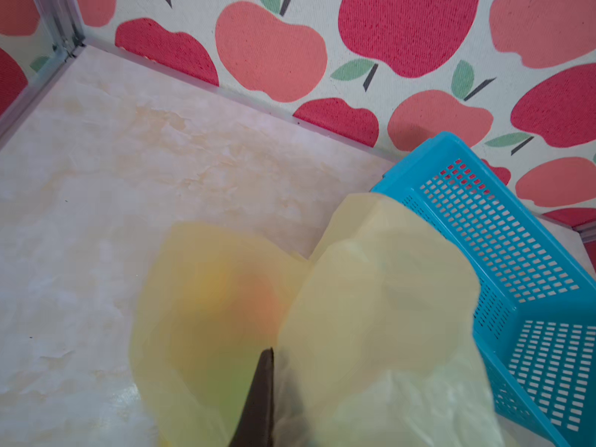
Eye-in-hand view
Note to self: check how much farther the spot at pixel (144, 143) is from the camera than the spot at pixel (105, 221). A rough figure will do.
The spot at pixel (144, 143) is 6 cm farther back.
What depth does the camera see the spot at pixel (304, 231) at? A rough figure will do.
Estimated at 39 cm.
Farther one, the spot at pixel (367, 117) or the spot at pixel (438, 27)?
The spot at pixel (367, 117) is further.
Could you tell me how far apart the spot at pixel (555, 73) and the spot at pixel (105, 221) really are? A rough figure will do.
Roughly 68 cm.
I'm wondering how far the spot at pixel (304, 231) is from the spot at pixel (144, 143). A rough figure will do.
Straight line: 27 cm.
